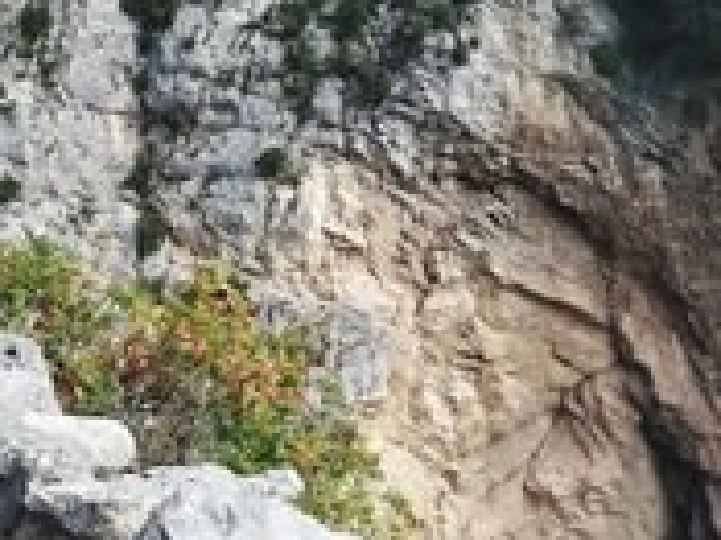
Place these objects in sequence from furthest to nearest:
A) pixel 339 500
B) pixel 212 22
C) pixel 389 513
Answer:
1. pixel 212 22
2. pixel 389 513
3. pixel 339 500

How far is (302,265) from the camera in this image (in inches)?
1168

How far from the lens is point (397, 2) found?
30150mm

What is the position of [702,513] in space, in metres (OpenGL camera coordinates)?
(3.88, -2.79, -33.73)

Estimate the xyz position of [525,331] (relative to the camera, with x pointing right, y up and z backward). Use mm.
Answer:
(1755, -649, -31595)

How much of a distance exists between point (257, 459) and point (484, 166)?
831 inches

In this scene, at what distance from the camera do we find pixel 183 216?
29652 millimetres

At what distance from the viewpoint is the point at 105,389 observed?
9185mm

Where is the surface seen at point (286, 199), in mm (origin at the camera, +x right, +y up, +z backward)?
(-640, 679, -29552)

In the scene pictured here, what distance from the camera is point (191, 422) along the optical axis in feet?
30.7

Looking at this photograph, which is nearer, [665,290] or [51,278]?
[51,278]

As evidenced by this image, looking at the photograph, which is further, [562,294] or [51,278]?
[562,294]

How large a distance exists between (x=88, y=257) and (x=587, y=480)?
6.98 meters

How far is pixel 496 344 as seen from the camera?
103 feet

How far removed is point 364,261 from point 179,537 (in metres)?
25.4

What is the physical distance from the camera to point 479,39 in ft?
98.8

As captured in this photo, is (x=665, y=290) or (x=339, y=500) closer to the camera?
(x=339, y=500)

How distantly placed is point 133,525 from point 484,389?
26.6 m

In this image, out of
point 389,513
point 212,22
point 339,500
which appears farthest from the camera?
point 212,22

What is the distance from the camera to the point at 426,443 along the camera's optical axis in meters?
31.0

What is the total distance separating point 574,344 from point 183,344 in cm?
2233

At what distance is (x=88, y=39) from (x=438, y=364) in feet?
15.6

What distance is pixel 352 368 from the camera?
1114 inches
